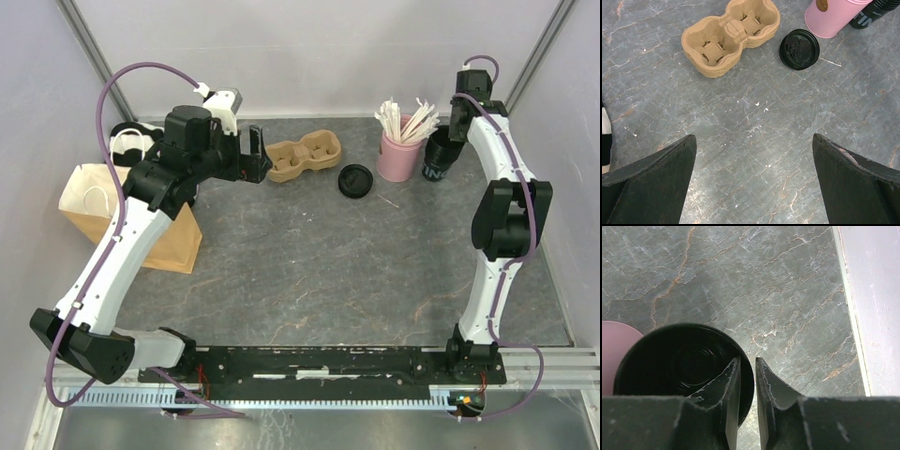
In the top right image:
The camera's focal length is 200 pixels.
Is the width of the lid @ x=799, y=49 above 13 centimeters? Return a boolean.
False
Let me know the depth of the lid @ x=799, y=49. Round it.
About 48 centimeters.
